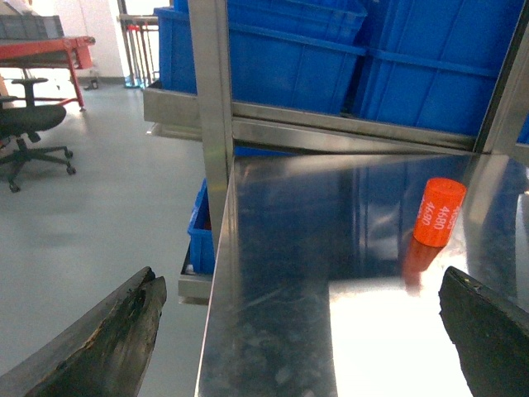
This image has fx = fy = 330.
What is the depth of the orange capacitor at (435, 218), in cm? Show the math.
Actual size: about 9.2 cm
Endpoints: (427, 245), (449, 178)
Apparent size = sqrt((449 - 427)^2 + (245 - 178)^2) = 71 px
Distance = focal length * actual size / apparent size = 330 * 9.2 / 71 = 42.8 cm
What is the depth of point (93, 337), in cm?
7.0
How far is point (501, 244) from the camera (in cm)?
45.4
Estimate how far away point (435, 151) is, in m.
0.750
